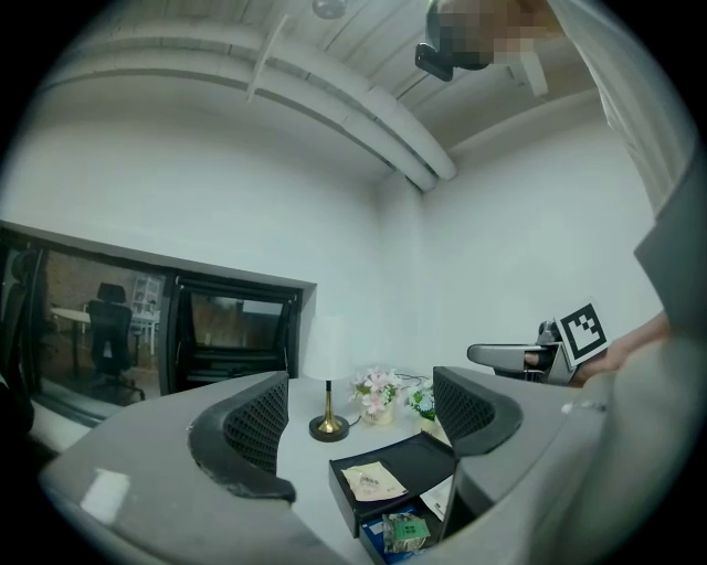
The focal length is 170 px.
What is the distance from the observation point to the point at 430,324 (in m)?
1.172

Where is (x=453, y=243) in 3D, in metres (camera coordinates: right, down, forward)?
(0.772, -0.315, 1.182)

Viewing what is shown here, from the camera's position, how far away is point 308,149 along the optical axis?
1208 millimetres

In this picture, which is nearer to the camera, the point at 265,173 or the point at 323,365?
the point at 323,365

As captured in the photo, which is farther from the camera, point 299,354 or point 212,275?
point 299,354

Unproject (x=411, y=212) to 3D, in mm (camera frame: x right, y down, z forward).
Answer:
(469, -592, 1288)

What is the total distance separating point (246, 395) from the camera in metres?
0.055

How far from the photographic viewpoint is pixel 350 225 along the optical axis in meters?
1.359

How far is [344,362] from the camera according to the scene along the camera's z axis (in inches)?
17.48

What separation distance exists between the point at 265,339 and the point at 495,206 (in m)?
2.084

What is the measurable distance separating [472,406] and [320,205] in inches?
53.85

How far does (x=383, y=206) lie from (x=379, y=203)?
0.317 feet

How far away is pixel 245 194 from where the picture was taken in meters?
0.877

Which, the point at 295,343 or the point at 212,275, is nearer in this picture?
the point at 212,275

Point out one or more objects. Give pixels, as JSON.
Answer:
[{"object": "tan packet", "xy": [373, 481]}, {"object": "green packet", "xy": [405, 532]}]

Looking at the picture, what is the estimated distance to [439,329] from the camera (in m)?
1.195

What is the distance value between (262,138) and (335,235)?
3.279 ft

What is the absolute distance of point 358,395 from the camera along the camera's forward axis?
1.686 ft
